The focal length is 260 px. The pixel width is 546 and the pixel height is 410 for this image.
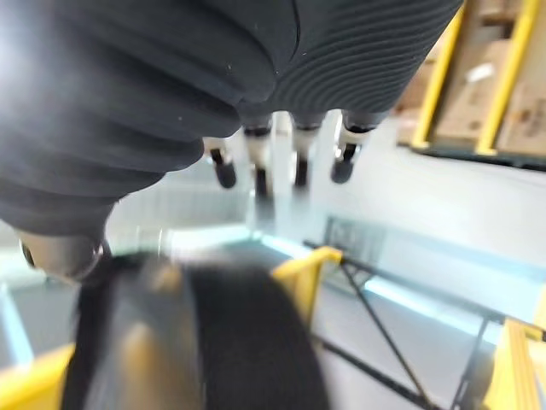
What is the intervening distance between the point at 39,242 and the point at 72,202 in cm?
2.1

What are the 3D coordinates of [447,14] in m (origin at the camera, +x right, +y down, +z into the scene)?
(0.046, -0.050, 0.063)

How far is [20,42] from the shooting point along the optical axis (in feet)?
0.116

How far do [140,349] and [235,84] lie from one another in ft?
0.373

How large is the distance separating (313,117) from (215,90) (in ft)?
0.180

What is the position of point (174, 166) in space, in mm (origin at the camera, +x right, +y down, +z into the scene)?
(-24, -13, 69)

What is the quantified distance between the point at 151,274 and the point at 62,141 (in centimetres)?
8.2

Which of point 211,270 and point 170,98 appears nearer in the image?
point 170,98

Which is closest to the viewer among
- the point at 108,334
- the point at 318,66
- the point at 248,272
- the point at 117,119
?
the point at 117,119

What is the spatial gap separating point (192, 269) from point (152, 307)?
0.027 meters

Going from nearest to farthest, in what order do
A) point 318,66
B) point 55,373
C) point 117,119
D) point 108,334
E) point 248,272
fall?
point 117,119, point 318,66, point 108,334, point 248,272, point 55,373

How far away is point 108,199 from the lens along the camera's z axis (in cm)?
6.8

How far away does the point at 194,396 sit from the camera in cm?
13.8

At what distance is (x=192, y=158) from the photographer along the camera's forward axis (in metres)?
0.074

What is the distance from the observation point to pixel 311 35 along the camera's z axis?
0.177 feet

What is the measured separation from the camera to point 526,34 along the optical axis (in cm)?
104.7

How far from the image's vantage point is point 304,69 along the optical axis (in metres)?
0.071

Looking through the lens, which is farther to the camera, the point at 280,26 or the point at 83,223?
the point at 83,223

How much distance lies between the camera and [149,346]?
0.335 feet

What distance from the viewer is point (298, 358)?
129 mm

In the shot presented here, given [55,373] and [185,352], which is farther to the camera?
[55,373]

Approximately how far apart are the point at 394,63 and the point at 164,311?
121 millimetres

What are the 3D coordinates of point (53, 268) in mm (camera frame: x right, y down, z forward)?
(-70, 18, 85)
